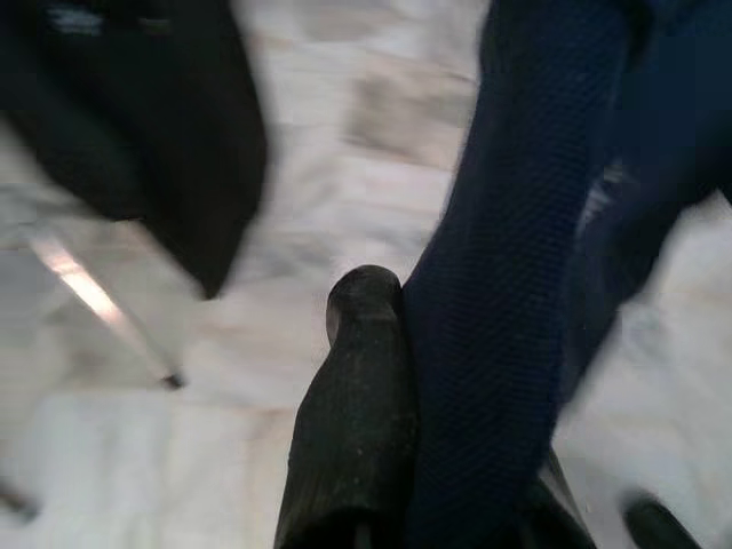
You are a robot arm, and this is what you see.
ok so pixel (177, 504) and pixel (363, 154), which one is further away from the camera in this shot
pixel (363, 154)
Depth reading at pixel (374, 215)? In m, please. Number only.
0.95
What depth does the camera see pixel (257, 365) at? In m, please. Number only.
0.83
